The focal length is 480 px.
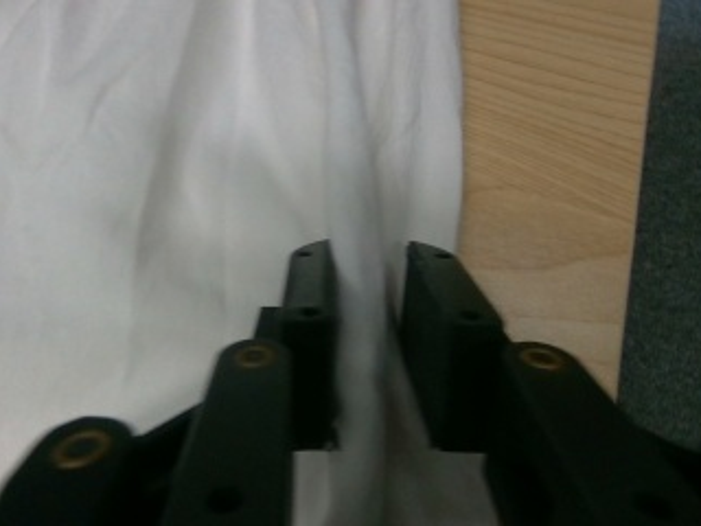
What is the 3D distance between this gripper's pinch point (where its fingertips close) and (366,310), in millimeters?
16

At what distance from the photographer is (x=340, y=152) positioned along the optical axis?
125 millimetres

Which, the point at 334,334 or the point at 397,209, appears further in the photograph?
the point at 397,209

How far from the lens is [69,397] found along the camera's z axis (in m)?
0.099

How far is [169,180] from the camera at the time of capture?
0.130 metres

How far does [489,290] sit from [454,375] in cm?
6.4

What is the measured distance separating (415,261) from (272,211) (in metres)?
0.047

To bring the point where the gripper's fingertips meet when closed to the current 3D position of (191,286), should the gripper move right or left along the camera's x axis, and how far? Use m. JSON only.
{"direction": "left", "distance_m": 0.040}

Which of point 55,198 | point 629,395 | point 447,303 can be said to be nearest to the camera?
point 447,303

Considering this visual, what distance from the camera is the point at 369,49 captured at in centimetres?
15.3

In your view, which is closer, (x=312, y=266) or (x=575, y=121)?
(x=312, y=266)

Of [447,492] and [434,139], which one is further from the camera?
[434,139]

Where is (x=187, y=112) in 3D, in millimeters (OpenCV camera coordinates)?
(-50, -46, 142)

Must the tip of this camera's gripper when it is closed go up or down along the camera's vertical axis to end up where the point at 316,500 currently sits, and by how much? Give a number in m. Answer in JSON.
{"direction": "down", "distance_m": 0.038}

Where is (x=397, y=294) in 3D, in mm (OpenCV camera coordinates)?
(11, 7, 113)

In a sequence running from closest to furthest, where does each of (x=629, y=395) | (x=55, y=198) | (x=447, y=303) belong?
(x=447, y=303), (x=55, y=198), (x=629, y=395)

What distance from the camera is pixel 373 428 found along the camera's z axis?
0.090m

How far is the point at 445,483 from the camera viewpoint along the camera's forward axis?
0.090m

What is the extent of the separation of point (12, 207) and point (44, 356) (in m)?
0.045

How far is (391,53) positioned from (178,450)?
133 mm

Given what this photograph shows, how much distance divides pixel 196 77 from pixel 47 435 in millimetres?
122

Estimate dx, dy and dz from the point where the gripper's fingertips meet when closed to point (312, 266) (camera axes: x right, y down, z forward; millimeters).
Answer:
(-9, -6, -19)

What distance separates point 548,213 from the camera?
0.472 ft

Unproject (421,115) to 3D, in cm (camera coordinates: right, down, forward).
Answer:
(2.1, -4.3, 14.0)

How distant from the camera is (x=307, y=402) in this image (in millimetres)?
80

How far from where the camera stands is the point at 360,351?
0.093m

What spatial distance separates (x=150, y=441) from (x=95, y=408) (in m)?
0.045
